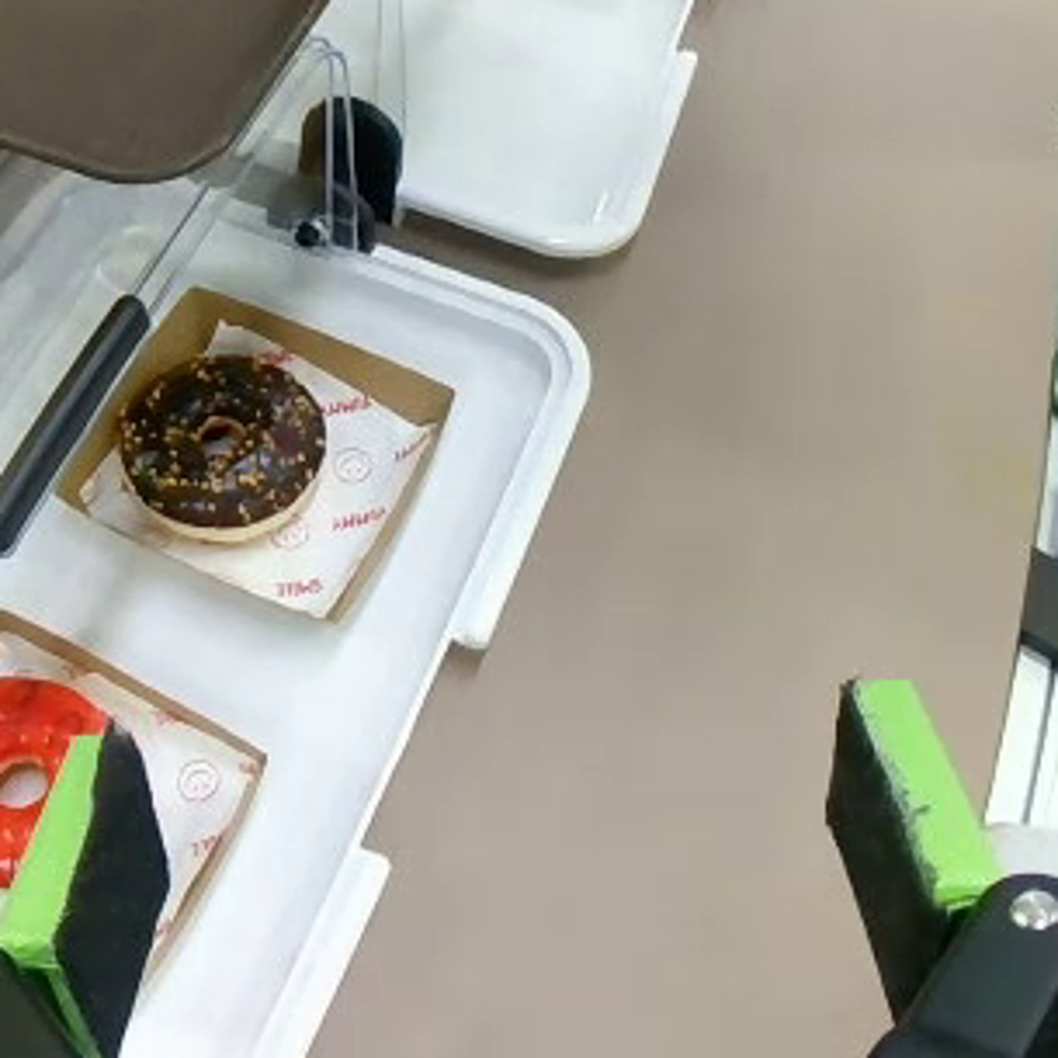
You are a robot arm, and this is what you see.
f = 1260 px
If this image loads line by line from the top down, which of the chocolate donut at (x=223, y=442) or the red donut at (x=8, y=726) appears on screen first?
The chocolate donut
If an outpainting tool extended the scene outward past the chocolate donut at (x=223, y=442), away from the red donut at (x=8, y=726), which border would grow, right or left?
Right
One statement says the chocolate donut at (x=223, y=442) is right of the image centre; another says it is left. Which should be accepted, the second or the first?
The second
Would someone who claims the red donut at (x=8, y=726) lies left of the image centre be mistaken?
No
